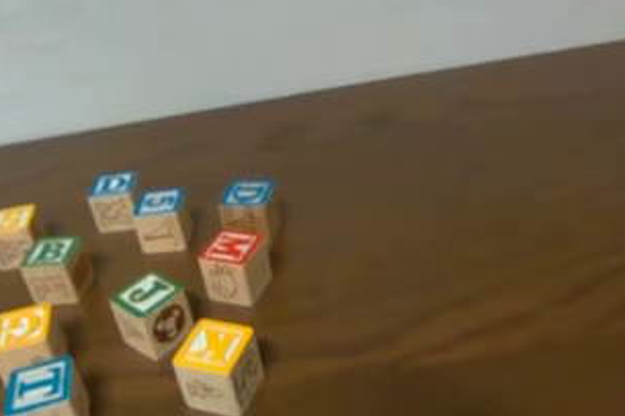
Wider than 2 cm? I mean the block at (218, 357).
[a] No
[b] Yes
b
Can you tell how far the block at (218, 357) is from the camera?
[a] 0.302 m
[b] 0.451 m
a
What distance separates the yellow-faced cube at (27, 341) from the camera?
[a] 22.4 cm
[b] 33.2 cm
b
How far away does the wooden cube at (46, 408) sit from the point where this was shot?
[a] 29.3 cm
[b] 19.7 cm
a
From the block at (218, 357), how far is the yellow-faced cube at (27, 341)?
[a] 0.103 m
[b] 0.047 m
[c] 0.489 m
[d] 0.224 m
a
